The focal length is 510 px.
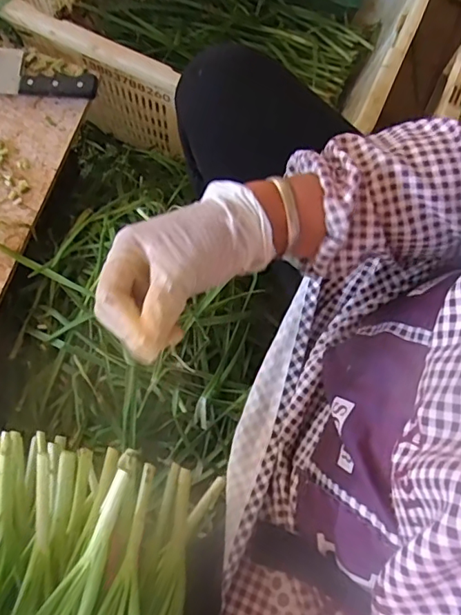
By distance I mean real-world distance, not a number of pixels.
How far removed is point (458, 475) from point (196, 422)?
409mm

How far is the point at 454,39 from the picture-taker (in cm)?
99.7

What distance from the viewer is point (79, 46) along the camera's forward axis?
60.1 cm

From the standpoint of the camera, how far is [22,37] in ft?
2.170

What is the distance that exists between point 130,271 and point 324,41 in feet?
2.341

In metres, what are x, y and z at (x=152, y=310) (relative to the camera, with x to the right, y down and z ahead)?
(-0.047, 0.001, 0.306)

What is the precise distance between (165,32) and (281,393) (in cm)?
69.2

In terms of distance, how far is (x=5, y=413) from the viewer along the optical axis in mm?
679

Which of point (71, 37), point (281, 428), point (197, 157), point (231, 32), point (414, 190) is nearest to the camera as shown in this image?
point (414, 190)

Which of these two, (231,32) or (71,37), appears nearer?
(71,37)

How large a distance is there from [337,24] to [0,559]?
0.900 metres

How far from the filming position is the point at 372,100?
614 millimetres

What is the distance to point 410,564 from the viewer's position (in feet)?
0.827

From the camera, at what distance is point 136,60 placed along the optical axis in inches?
23.30

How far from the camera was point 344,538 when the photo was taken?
375 mm

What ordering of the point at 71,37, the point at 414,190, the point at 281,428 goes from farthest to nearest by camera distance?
1. the point at 71,37
2. the point at 281,428
3. the point at 414,190

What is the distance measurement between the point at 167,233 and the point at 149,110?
479mm

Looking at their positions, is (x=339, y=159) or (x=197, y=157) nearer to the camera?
(x=339, y=159)

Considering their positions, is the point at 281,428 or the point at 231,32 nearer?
the point at 281,428

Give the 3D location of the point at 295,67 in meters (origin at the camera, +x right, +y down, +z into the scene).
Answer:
(0.113, -0.418, 0.854)

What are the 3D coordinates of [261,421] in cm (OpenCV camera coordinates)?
(2.8, 10.4, 49.4)

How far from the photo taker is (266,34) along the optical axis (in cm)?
85.8

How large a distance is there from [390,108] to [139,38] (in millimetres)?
515
